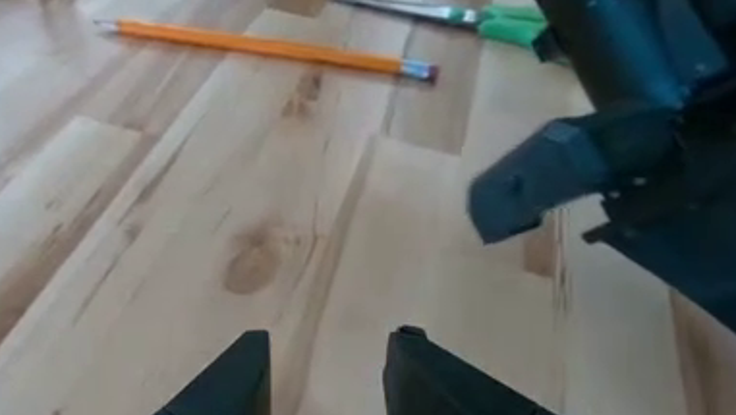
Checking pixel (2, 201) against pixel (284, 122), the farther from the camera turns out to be pixel (284, 122).
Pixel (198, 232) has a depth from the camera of two hundred thirty-five millimetres.
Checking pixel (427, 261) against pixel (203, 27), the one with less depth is pixel (427, 261).
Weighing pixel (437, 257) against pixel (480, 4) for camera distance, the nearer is pixel (437, 257).
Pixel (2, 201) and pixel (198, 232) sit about seventy-eight millimetres from each other.
